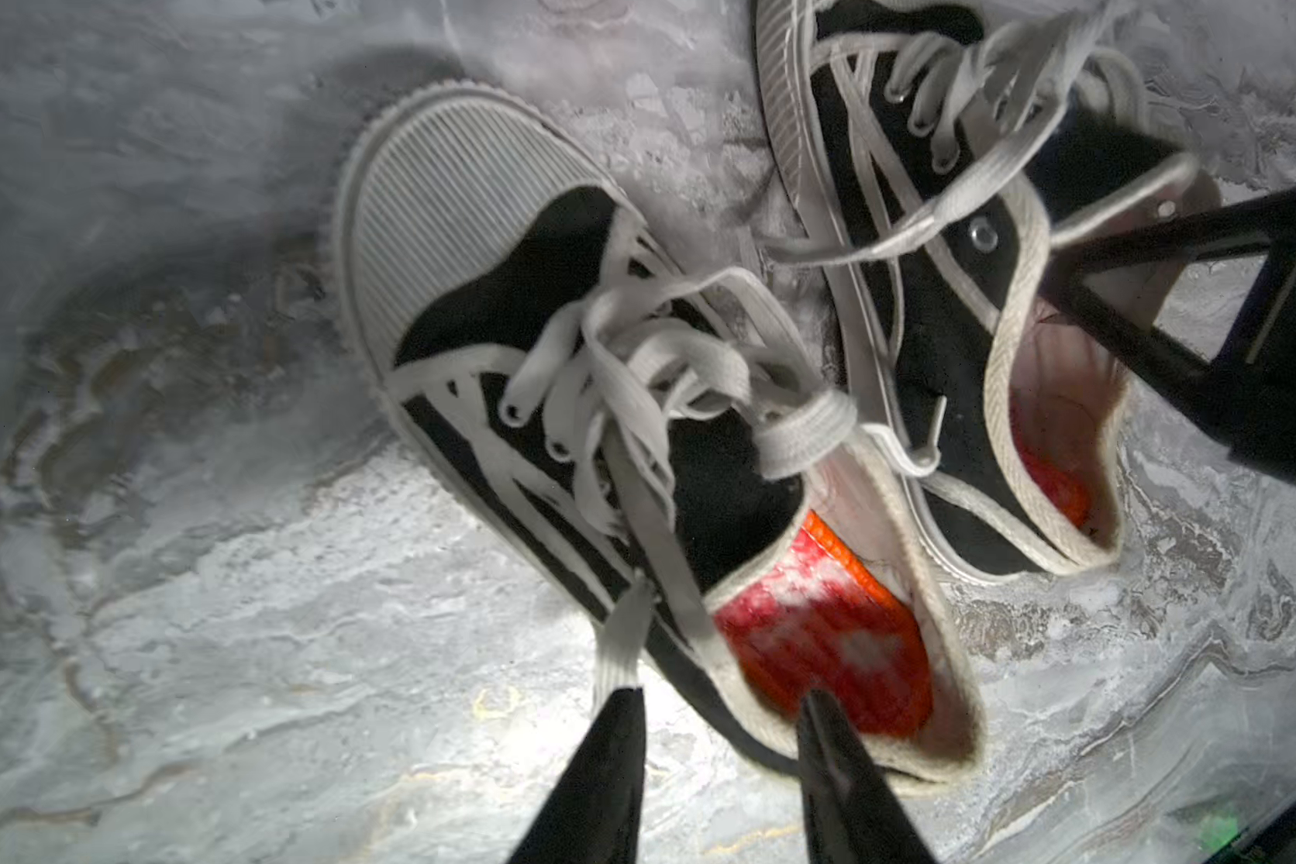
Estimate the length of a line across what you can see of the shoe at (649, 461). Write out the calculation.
Real span ≈ 22.8 cm
Edge pixels: (346, 166), (967, 771)
Span in the image = √((967 − 346)² + (771 − 166)²) = 867 px
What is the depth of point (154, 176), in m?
0.143
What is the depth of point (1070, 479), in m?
0.180
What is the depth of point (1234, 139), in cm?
31.0
